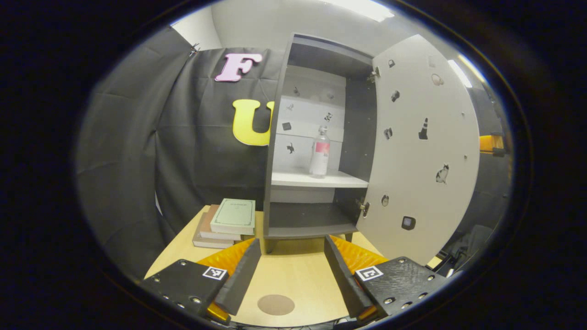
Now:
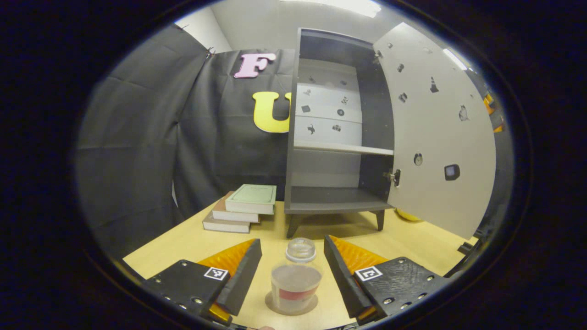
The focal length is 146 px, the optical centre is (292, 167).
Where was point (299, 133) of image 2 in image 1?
[278, 154]
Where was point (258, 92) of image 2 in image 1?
[239, 100]
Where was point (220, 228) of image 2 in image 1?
[208, 245]
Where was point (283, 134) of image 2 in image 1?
[262, 147]
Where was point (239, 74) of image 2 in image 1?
[220, 77]
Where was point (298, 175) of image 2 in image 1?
[276, 192]
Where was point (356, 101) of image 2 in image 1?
[340, 118]
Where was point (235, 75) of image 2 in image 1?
[217, 78]
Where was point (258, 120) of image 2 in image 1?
[237, 131]
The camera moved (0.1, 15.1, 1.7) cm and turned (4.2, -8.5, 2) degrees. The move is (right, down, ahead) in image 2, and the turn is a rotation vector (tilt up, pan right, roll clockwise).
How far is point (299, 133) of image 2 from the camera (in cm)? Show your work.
In image 1: (278, 154)
Lens distortion: too large to triangulate
Depth by eye ≈ 67.4 cm
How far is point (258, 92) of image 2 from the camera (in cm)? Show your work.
In image 1: (239, 100)
Lens distortion: too large to triangulate
Depth by eye ≈ 81.2 cm
